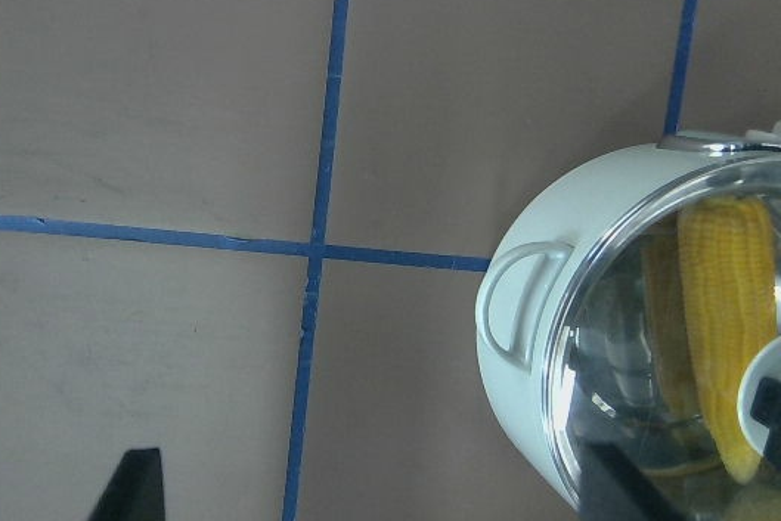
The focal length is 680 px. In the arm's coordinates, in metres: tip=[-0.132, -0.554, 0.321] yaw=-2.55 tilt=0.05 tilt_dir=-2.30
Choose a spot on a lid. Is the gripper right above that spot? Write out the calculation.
Lid: pixel (671, 309)
Spot straight below the gripper: (310, 255)
Gap right in the image: about 0.236 m
Gap up in the image: about -0.032 m
Image right, in the arm's axes = (cos(yaw), sin(yaw)) = (cos(-2.55), sin(-2.55)) = (-0.830, -0.558)
Image up, in the arm's axes = (-sin(yaw), cos(yaw)) = (0.558, -0.830)
Move = gap right * image right + gap up * image up = 0.236 * (-0.830, -0.558) + (-0.032) * (0.558, -0.830) = (-0.214, -0.105) m
Target = tip + move = (-0.132, -0.554) + (-0.214, -0.105) = (-0.346, -0.659) m
Length of the move = sqrt((-0.214)^2 + (-0.105)^2) = 0.238 m
Lined up (within 0.02 m)? 0.238 >= 0.02, so no
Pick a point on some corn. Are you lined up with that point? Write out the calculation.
Corn: pixel (727, 235)
Spot straight below the gripper: (310, 255)
Gap right in the image: about 0.241 m
Gap up in the image: about 0.023 m
Image right, in the arm's axes = (cos(yaw), sin(yaw)) = (cos(-2.55), sin(-2.55)) = (-0.830, -0.558)
Image up, in the arm's axes = (-sin(yaw), cos(yaw)) = (0.558, -0.830)
Move = gap right * image right + gap up * image up = 0.241 * (-0.830, -0.558) + 0.023 * (0.558, -0.830) = (-0.187, -0.154) m
Target = tip + move = (-0.132, -0.554) + (-0.187, -0.154) = (-0.319, -0.708) m
Length of the move = sqrt((-0.187)^2 + (-0.154)^2) = 0.242 m
Lined up (within 0.02 m)? 0.242 >= 0.02, so no
